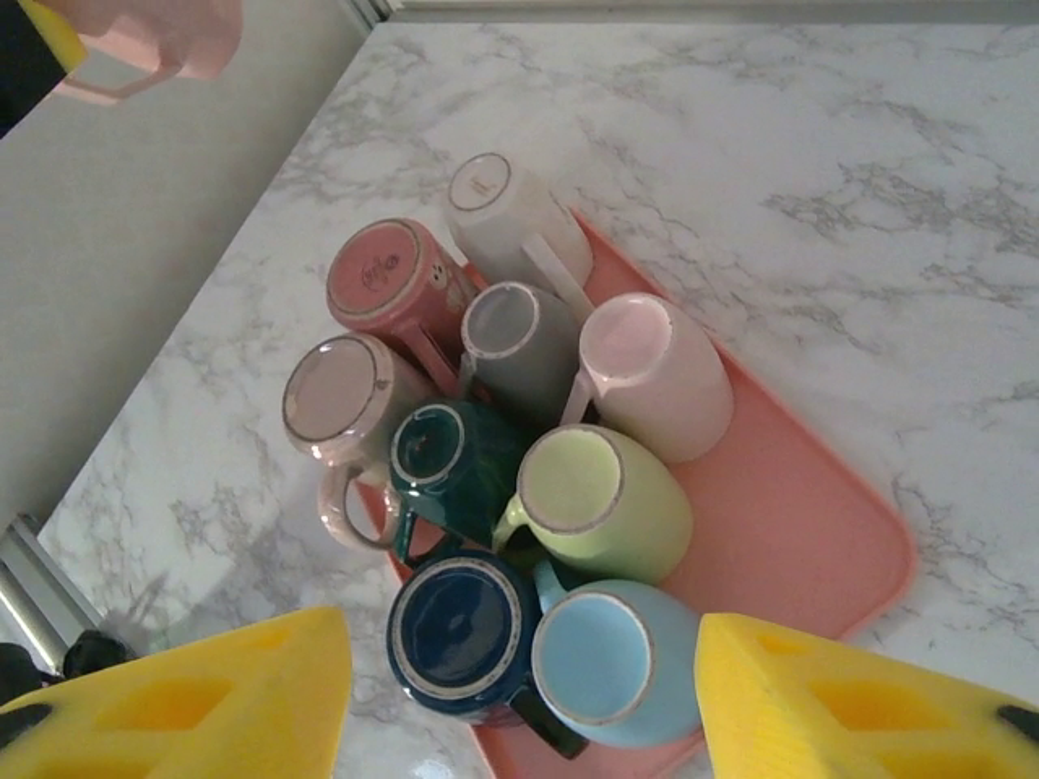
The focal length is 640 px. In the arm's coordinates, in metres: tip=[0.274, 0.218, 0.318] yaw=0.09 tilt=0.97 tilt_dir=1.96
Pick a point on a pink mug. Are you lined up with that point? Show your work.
Pink mug: at (395, 288)
Where the gripper would land if lowered vertically: (748, 702)
Gap right in the picture ≈ -0.168 m
Gap up in the picture ≈ 0.237 m
Picture right, in the arm's axes = (cos(yaw), sin(yaw)) = (cos(0.09), sin(0.09)) = (0.996, 0.090)
Picture up, in the arm's axes = (-sin(yaw), cos(yaw)) = (-0.090, 0.996)
Move = gap right × picture right + gap up × picture up = -0.168 × (0.996, 0.090) + 0.237 × (-0.090, 0.996) = (-0.189, 0.221) m
Goal = tip + move = (0.274, 0.218) + (-0.189, 0.221) = (0.085, 0.439) m
Distance to move = √((-0.189)² + 0.221²) = 0.291 m
Lined up (within 0.02 m)? 0.291 ≥ 0.02, so no
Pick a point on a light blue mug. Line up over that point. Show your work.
Light blue mug: at (614, 641)
Where the gripper would land if lowered vertically: (748, 702)
Gap right in the picture ≈ -0.042 m
Gap up in the picture ≈ 0.022 m
Picture right, in the arm's axes = (cos(yaw), sin(yaw)) = (cos(0.09), sin(0.09)) = (0.996, 0.090)
Picture up, in the arm's axes = (-sin(yaw), cos(yaw)) = (-0.090, 0.996)
Move = gap right × picture right + gap up × picture up = -0.042 × (0.996, 0.090) + 0.022 × (-0.090, 0.996) = (-0.044, 0.018) m
Goal = tip + move = (0.274, 0.218) + (-0.044, 0.018) = (0.230, 0.236) m
Distance to move = √((-0.044)² + 0.018²) = 0.048 m
Already lined up (within 0.02 m)? 0.048 ≥ 0.02, so no
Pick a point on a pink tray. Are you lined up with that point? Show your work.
Pink tray: at (799, 547)
Where the gripper would land if lowered vertically: (748, 702)
Gap right in the picture ≈ 0.040 m
Gap up in the picture ≈ 0.078 m
Picture right, in the arm's axes = (cos(yaw), sin(yaw)) = (cos(0.09), sin(0.09)) = (0.996, 0.090)
Picture up, in the arm's axes = (-sin(yaw), cos(yaw)) = (-0.090, 0.996)
Move = gap right × picture right + gap up × picture up = 0.040 × (0.996, 0.090) + 0.078 × (-0.090, 0.996) = (0.033, 0.081) m
Goal = tip + move = (0.274, 0.218) + (0.033, 0.081) = (0.307, 0.299) m
Distance to move = √(0.033² + 0.081²) = 0.087 m
Lined up (within 0.02 m)? 0.087 ≥ 0.02, so no
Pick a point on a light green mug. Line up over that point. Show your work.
Light green mug: at (596, 499)
Where the gripper would land if lowered vertically: (748, 702)
Gap right in the picture ≈ -0.046 m
Gap up in the picture ≈ 0.087 m
Picture right, in the arm's axes = (cos(yaw), sin(yaw)) = (cos(0.09), sin(0.09)) = (0.996, 0.090)
Picture up, in the arm's axes = (-sin(yaw), cos(yaw)) = (-0.090, 0.996)
Move = gap right × picture right + gap up × picture up = -0.046 × (0.996, 0.090) + 0.087 × (-0.090, 0.996) = (-0.054, 0.083) m
Goal = tip + move = (0.274, 0.218) + (-0.054, 0.083) = (0.220, 0.301) m
Distance to move = √((-0.054)² + 0.083²) = 0.099 m
Already lined up (within 0.02 m)? 0.099 ≥ 0.02, so no
